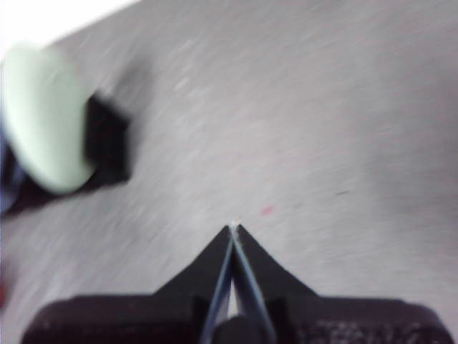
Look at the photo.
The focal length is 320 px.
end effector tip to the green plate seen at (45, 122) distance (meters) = 0.315
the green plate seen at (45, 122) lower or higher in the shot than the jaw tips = higher
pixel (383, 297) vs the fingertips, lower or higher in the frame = lower
